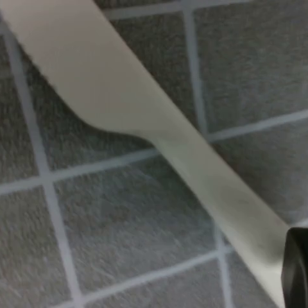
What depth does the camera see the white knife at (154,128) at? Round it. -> Approximately 12 centimeters.
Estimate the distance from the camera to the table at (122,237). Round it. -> Approximately 13 centimeters.
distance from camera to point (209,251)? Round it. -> Approximately 14 centimeters.
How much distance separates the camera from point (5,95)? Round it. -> Approximately 11 centimeters.
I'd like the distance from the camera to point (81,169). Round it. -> Approximately 12 centimeters.
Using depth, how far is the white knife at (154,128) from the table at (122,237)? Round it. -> Approximately 4 centimeters.
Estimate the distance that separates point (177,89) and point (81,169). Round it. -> Approximately 4 centimeters.
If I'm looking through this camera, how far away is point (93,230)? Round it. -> Approximately 12 centimeters.
